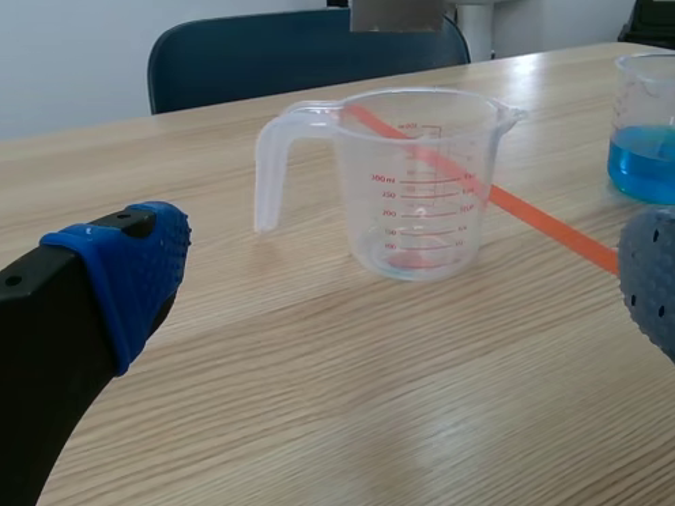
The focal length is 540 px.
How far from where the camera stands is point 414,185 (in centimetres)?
25.1

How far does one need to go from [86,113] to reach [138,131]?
119.9cm

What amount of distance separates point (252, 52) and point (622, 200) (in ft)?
1.665

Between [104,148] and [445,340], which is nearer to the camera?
[445,340]

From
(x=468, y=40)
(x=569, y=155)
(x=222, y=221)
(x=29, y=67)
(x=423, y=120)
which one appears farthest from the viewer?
(x=468, y=40)

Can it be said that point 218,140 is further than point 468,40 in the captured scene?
No

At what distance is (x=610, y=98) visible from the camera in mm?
576

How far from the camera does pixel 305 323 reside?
0.270 m

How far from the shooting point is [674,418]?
207 millimetres

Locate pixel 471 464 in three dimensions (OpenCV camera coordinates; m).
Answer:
(0.049, 0.077, 0.195)

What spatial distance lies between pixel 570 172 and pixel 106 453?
1.203 ft

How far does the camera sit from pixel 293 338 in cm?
26.1

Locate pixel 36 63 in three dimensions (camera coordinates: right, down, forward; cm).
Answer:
(-82.3, -52.0, 145.8)

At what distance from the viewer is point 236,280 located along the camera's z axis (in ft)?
1.003

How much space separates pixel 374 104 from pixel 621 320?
0.173 metres

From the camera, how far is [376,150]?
24.2cm

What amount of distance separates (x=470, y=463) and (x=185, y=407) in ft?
0.383

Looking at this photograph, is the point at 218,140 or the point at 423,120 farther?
the point at 218,140

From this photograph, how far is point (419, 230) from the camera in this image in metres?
0.269

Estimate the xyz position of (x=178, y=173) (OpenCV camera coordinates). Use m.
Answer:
(-0.131, -0.066, 0.446)

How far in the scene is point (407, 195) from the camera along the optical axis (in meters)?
0.255

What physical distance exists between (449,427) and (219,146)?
1.201 ft

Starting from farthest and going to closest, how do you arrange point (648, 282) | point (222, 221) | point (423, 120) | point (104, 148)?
point (104, 148) → point (222, 221) → point (423, 120) → point (648, 282)
